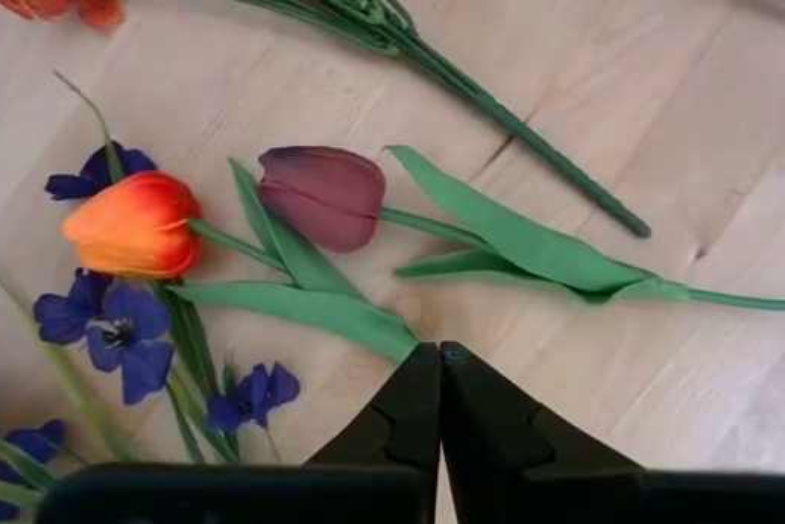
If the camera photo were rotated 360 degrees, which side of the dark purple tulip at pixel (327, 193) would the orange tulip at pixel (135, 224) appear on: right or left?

left

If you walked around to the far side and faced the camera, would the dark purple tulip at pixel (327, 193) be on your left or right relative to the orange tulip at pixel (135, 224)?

left

